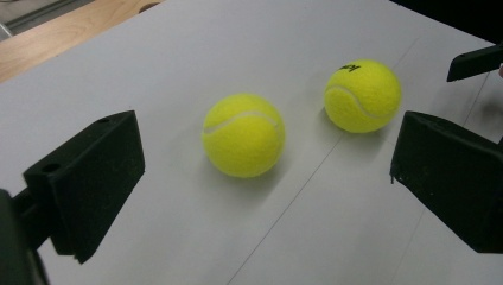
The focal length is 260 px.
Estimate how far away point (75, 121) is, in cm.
24.3
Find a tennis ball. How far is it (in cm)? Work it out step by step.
Pixel: (243, 127)
Edge pixels: (243, 94), (243, 177)
Apparent size = 177 − 94 = 83 px
Actual size ≈ 6.2 cm
Depth = focal length × actual size ÷ apparent size = 260 × 6.2 ÷ 83 = 19.4 cm
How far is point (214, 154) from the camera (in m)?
0.190
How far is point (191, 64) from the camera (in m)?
0.295
